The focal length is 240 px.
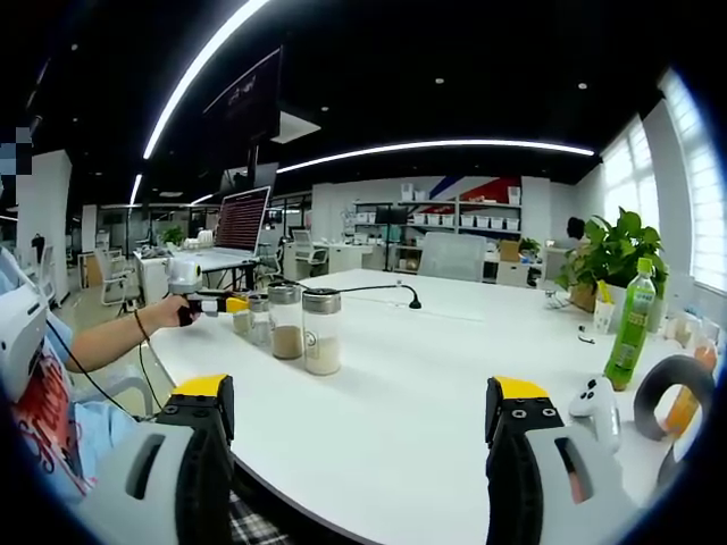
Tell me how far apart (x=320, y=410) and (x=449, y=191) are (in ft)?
18.37

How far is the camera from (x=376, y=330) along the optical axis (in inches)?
20.21

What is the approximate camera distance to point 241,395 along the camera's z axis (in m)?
0.26

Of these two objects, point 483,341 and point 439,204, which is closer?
point 483,341

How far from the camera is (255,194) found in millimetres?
772

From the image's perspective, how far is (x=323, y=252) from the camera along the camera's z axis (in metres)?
4.13

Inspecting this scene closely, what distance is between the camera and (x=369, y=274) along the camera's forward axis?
1.27 metres

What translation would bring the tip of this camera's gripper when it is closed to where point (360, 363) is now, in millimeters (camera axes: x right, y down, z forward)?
(-13, 95, 243)

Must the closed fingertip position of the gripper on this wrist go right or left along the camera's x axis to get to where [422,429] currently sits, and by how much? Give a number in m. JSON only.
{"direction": "right", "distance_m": 0.056}

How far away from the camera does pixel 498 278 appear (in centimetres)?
265.0

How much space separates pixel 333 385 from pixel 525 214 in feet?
17.69

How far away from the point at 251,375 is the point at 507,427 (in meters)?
0.34

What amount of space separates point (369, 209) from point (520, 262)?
12.924 feet

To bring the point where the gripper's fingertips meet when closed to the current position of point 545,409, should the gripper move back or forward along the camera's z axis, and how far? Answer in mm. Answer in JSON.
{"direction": "back", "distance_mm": 65}

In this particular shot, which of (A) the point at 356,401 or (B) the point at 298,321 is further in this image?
(B) the point at 298,321

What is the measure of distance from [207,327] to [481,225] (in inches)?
205.96

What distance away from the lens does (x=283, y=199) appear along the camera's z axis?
19.338ft

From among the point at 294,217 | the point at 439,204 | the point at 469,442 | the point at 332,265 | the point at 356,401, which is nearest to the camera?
the point at 469,442

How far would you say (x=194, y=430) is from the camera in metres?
0.05

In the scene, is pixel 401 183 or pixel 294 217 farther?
pixel 294 217

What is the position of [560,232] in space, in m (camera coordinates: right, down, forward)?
(4.258, -0.851, 3.775)

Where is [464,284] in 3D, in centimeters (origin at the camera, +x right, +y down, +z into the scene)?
(48.9, 6.0, 107.5)

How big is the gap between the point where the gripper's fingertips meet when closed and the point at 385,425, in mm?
156

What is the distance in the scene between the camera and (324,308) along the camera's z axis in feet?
1.05

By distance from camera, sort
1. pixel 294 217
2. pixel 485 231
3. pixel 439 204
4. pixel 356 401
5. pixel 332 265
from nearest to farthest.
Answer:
pixel 356 401, pixel 332 265, pixel 485 231, pixel 439 204, pixel 294 217

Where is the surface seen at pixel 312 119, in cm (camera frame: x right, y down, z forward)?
(-69.9, -217.7, 288.0)

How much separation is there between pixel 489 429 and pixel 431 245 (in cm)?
170.4
